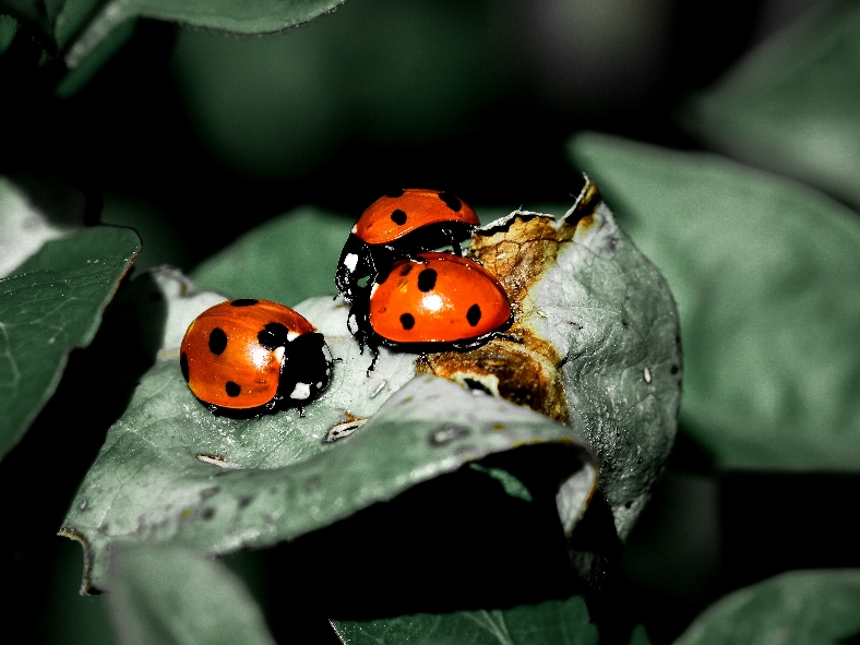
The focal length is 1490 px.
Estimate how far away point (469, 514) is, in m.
0.07
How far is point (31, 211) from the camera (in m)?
0.08
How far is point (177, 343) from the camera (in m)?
0.07
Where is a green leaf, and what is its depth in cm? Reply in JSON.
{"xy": [291, 449], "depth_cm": 6.6}
